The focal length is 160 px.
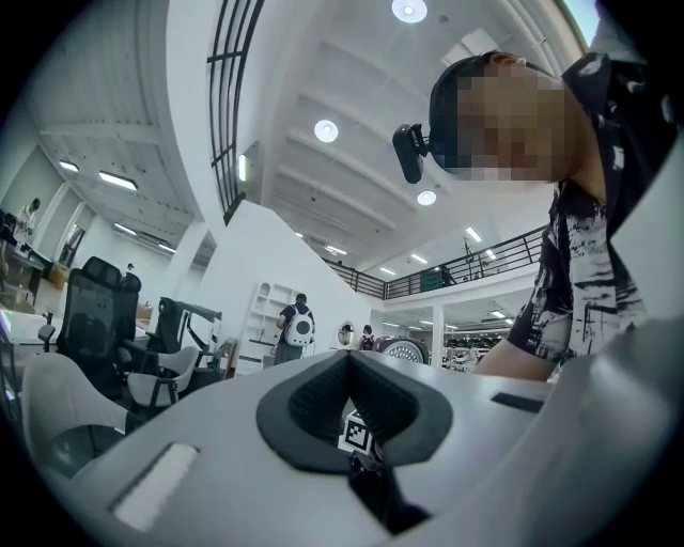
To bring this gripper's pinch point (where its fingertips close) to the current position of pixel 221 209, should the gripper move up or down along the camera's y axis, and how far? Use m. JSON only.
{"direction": "up", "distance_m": 1.411}

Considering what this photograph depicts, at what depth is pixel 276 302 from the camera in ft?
10.139

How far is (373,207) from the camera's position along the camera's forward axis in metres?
6.582

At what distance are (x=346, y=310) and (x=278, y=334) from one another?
1.735 meters

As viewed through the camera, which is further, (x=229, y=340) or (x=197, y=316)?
(x=229, y=340)

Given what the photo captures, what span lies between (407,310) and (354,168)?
5.275 meters

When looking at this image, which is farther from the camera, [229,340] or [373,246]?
[373,246]

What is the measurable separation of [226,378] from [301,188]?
21.073 feet

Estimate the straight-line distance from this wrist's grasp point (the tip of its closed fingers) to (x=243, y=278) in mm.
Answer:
3495

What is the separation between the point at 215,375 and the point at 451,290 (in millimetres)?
5108

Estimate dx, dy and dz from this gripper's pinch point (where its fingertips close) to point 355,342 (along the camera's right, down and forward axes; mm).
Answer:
(268, 1742, 3778)

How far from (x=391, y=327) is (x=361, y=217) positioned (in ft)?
20.481

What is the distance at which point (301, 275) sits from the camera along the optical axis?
11.634ft

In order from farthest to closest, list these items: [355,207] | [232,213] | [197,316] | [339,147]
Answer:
[355,207]
[339,147]
[232,213]
[197,316]

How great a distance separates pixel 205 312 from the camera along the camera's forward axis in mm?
1698

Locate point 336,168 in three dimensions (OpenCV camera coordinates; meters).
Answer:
(-0.292, -3.636, 5.112)

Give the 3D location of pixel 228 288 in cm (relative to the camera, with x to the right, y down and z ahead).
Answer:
(-227.0, 34.1, 275.8)

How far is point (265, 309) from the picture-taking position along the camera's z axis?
2.923 metres

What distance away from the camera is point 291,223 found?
314.07 inches

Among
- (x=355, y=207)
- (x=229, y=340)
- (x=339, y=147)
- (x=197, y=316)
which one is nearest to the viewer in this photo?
(x=197, y=316)

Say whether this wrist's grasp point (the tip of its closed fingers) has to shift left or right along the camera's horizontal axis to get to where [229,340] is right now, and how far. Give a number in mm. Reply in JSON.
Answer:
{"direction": "left", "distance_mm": 1978}

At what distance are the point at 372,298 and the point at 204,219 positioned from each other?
5.638 metres

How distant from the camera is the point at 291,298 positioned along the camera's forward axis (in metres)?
3.267

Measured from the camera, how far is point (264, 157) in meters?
3.596

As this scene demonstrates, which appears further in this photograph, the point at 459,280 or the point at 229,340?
the point at 459,280

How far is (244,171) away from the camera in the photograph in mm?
4382

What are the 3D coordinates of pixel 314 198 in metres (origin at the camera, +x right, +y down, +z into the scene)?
(-1.161, -2.879, 5.953)
